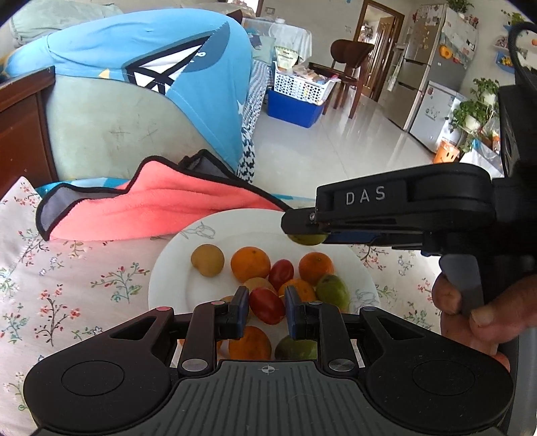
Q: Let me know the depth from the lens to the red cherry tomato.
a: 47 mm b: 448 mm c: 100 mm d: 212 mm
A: d
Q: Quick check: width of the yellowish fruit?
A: 29 mm
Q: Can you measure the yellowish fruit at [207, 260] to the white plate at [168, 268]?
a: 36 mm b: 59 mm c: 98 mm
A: a
